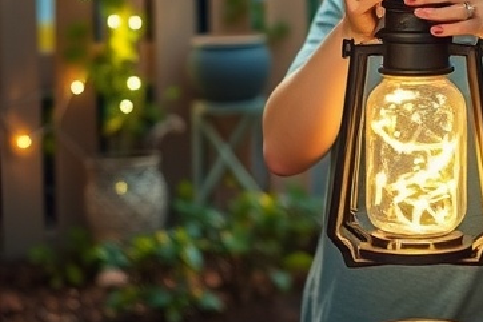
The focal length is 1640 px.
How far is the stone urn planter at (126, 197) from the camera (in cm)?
535.5
